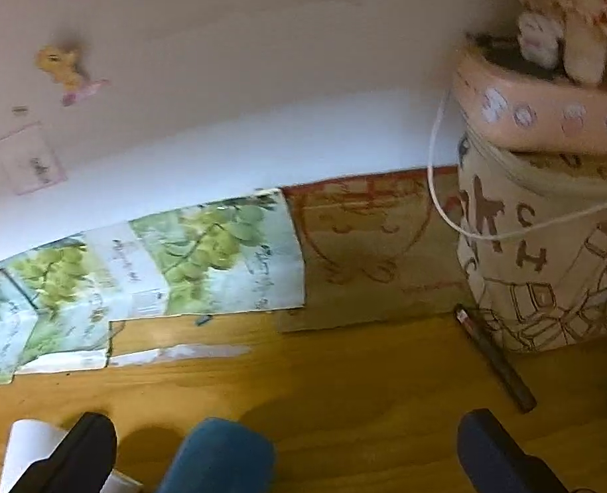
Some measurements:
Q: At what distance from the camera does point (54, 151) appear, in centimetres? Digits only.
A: 32.5
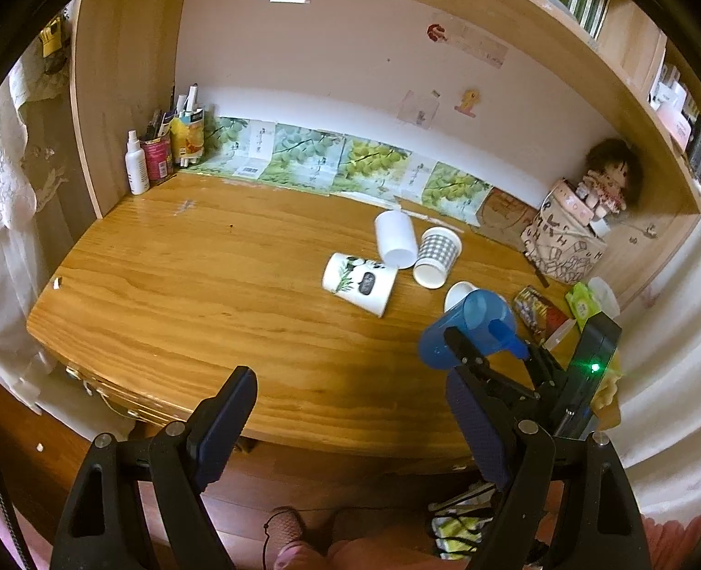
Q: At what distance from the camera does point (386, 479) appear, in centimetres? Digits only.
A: 83.4
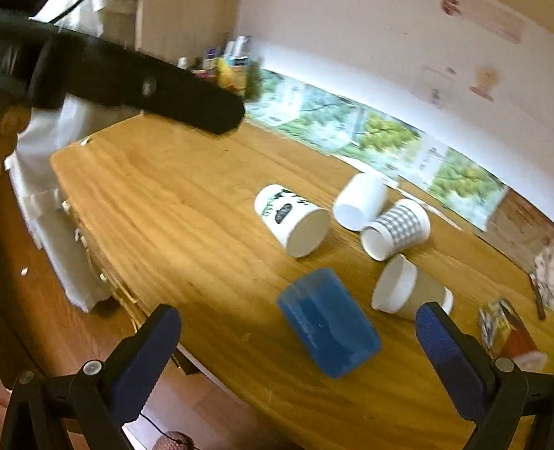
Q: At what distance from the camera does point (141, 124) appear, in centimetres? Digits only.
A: 56.7
